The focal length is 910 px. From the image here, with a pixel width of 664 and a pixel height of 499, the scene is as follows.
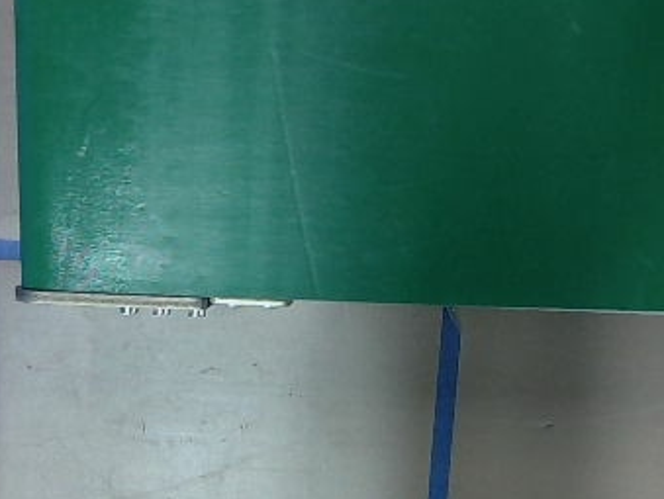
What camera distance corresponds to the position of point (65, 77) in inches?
14.69

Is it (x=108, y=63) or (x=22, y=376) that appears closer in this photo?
(x=108, y=63)

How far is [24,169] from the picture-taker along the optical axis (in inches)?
14.84

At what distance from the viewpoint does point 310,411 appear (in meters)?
0.45

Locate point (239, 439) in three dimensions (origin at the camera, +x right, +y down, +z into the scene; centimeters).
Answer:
(-4.6, 9.6, 45.3)

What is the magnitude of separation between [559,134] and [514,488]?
0.19 meters

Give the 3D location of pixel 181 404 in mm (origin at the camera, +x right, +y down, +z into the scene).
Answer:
(-75, 77, 453)

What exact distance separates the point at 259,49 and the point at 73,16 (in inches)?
2.91

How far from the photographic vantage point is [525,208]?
37.0 cm

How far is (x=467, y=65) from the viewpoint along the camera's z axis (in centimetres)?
36.8

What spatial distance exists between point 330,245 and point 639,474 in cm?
20.8

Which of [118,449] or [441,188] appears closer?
[441,188]

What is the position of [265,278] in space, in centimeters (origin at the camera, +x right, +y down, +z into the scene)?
(-2.7, 1.2, 37.6)

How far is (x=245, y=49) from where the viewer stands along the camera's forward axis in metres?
0.37

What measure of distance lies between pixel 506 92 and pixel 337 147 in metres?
0.07

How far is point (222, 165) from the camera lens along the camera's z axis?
37.4cm

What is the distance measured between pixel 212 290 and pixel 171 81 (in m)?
0.09

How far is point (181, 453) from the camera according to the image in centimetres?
45.5

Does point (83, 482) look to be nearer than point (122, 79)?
No

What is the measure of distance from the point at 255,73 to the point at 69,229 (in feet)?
0.33

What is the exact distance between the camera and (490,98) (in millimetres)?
368
